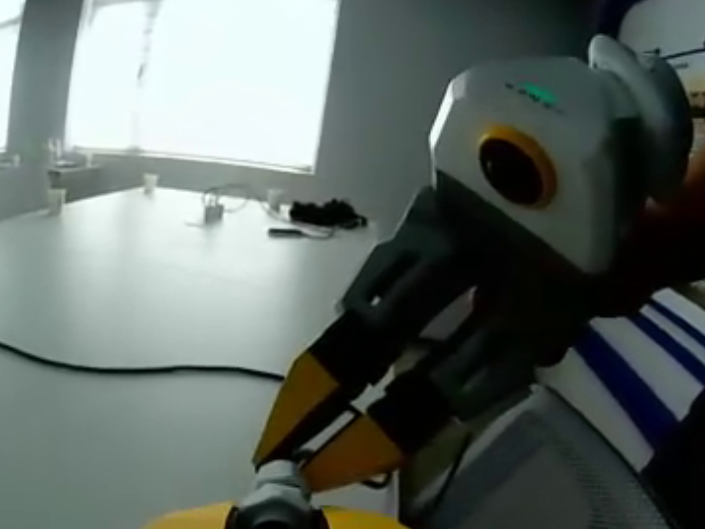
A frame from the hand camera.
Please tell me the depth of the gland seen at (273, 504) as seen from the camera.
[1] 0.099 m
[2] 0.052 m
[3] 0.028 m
[1] 0.099 m
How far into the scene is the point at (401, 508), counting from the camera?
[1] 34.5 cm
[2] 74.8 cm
[1] 34.5 cm
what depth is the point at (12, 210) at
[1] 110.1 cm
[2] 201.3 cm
[1] 110.1 cm
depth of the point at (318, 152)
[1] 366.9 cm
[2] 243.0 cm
[2] 243.0 cm
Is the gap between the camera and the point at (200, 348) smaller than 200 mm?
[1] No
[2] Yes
[1] No
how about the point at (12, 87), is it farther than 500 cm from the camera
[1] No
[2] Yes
[1] No
